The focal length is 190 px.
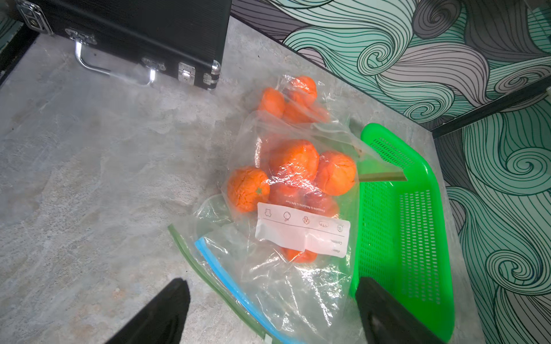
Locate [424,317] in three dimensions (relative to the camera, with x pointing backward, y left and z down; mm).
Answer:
(-377, -298, 260)

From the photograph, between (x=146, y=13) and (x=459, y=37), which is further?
(x=459, y=37)

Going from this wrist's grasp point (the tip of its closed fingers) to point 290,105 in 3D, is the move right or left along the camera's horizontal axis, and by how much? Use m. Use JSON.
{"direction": "right", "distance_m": 0.035}

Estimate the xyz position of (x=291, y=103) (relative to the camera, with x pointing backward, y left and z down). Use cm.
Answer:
(-37.7, -3.7, -13.3)

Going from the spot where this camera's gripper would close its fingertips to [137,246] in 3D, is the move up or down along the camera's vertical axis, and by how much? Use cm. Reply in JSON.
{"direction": "down", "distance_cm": 4.0}

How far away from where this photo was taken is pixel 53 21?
0.272 metres

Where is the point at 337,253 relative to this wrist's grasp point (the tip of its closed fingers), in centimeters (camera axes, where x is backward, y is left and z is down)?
(-17.2, -9.1, 5.1)

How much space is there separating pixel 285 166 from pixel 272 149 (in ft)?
0.139

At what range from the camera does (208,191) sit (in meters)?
0.325

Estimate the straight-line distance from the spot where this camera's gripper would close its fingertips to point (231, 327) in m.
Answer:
0.256

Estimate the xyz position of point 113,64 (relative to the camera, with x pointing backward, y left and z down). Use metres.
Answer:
(-0.315, 0.259, -0.170)

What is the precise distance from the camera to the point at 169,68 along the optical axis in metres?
0.329

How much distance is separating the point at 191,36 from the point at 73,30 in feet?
0.525

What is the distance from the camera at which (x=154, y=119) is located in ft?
1.048

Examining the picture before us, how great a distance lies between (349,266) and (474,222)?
706 mm

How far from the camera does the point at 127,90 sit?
314mm

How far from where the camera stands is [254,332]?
0.971ft

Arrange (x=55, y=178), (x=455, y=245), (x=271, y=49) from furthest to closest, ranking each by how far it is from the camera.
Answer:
(x=455, y=245)
(x=271, y=49)
(x=55, y=178)

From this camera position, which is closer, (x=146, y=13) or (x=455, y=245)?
(x=146, y=13)

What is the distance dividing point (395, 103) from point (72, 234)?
3.047 ft

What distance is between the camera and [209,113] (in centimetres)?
36.8

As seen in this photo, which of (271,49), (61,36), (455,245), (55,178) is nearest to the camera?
(55,178)

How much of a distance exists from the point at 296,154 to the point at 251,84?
9.52 inches

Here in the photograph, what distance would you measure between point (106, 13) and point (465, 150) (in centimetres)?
108.5

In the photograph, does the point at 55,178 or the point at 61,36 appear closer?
the point at 55,178

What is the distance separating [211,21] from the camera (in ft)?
1.152

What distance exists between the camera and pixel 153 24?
30.0 cm
